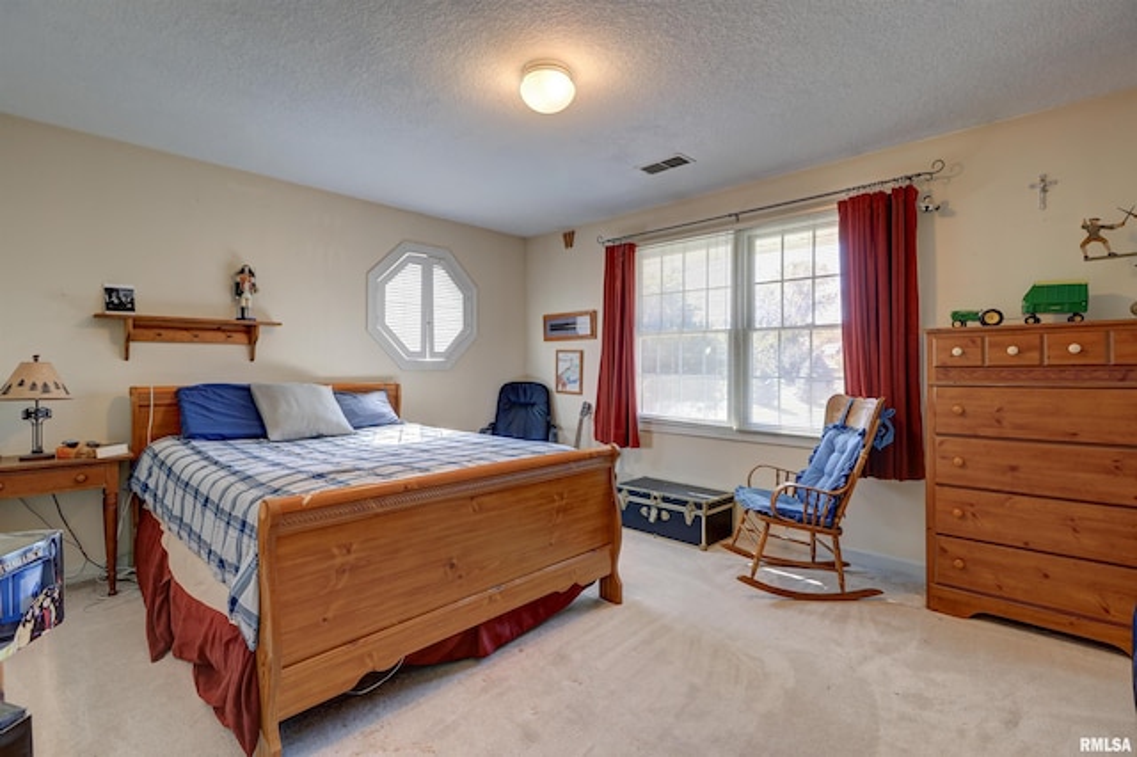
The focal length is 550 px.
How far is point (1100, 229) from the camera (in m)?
2.582
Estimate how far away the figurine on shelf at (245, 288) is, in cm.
360.0
